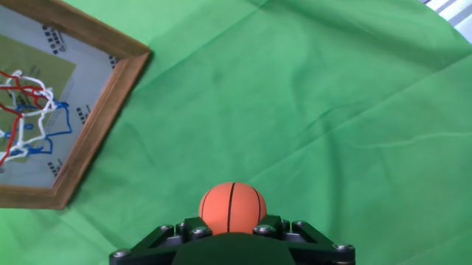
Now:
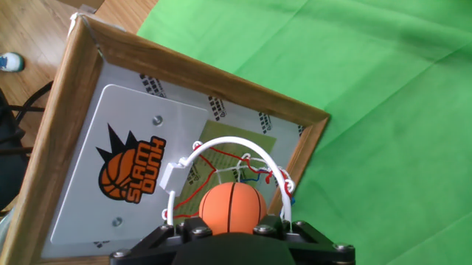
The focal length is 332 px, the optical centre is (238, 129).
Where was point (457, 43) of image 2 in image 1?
out of view
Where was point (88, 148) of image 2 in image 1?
out of view
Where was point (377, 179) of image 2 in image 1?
[191, 126]
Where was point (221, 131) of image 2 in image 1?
out of view
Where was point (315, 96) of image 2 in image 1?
[140, 29]
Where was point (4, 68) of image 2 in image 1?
out of view
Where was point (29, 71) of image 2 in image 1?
out of view
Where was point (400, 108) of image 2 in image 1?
[222, 53]
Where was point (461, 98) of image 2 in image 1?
[278, 49]
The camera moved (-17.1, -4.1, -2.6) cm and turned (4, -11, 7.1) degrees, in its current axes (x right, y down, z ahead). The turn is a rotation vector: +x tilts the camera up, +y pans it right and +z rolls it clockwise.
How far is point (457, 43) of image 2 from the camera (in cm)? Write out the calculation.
Same point in image 1: out of view, so can't triangulate
Estimated depth ≈ 43.2 cm
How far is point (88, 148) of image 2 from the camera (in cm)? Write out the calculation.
Same point in image 1: out of view, so can't triangulate
Estimated depth ≈ 30.0 cm
